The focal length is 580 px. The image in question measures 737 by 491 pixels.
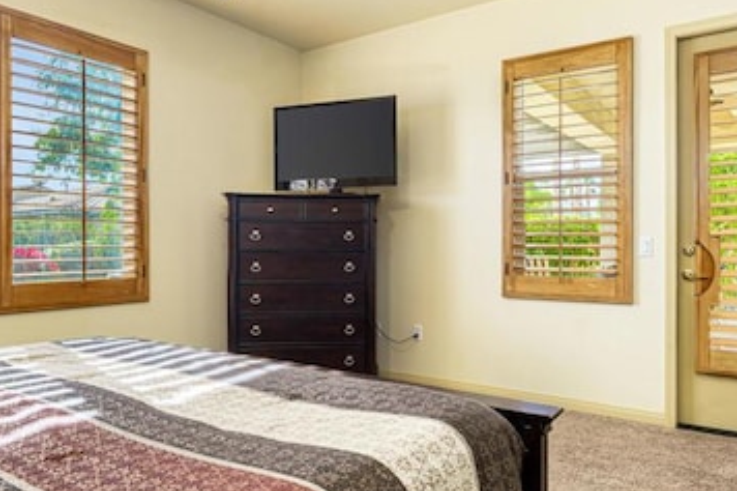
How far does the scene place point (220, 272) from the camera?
431cm

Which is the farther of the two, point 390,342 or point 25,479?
point 390,342

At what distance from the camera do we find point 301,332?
3.88 metres

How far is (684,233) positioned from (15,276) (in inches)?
144

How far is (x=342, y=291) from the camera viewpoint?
3.93 m

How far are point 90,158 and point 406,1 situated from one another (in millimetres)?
2216

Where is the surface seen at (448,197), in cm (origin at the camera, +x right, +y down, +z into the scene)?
(59, -34, 415)

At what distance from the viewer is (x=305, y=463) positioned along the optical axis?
1013 millimetres

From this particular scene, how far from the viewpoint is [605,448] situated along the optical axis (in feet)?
9.29

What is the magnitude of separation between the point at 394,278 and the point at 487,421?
3.15 m

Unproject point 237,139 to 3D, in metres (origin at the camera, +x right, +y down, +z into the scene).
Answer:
(-0.94, -0.77, 4.42)

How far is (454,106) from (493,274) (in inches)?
48.4

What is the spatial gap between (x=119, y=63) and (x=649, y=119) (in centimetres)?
319

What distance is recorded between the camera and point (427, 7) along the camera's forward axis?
13.2ft

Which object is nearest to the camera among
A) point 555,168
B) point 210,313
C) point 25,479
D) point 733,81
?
point 25,479

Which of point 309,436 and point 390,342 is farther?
point 390,342

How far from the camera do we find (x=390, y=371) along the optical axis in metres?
4.49

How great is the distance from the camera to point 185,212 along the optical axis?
409 centimetres

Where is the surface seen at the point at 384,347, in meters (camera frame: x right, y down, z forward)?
(0.14, 0.80, 4.52)

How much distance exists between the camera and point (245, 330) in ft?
12.6

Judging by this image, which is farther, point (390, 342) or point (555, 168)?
point (390, 342)

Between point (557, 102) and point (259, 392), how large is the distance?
2.86 meters

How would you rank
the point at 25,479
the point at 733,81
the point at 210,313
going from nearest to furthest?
the point at 25,479 → the point at 733,81 → the point at 210,313
